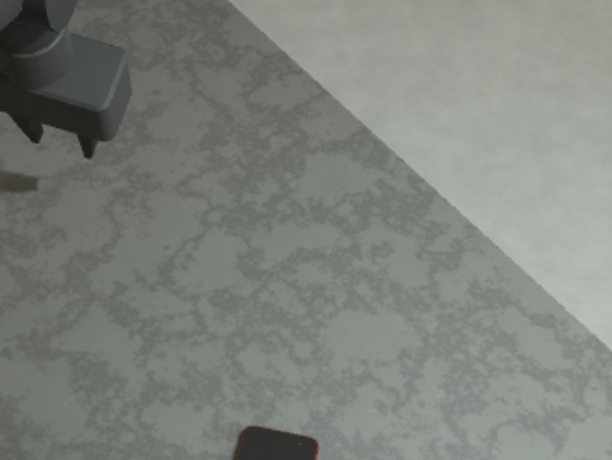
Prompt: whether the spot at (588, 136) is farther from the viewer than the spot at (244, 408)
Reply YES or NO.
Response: YES

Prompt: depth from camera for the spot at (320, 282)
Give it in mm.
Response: 1105 millimetres

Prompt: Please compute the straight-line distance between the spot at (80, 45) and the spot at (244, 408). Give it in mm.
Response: 340 millimetres

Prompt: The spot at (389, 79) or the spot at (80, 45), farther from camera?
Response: the spot at (389, 79)

